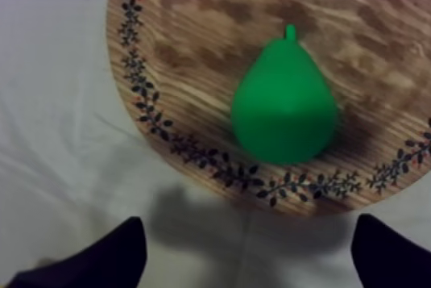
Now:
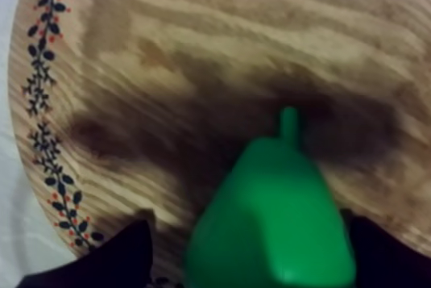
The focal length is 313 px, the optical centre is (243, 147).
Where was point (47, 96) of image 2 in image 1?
[136, 33]
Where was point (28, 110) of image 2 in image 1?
[122, 43]
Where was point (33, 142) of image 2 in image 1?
[124, 64]
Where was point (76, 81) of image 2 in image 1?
[158, 22]
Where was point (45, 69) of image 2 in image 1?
[135, 17]
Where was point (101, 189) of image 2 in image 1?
[173, 89]
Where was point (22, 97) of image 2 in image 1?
[118, 36]
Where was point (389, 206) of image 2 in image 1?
[366, 89]
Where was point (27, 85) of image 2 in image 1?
[121, 28]
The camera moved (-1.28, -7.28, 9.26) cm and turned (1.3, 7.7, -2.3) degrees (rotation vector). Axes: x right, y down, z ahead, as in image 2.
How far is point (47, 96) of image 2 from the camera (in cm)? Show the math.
Match in image 1: (136, 33)
Lens distortion: too large to triangulate
Estimated depth ≈ 15.5 cm
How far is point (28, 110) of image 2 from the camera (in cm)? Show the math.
Match in image 1: (122, 43)
Lens distortion: too large to triangulate
Estimated depth ≈ 15.7 cm
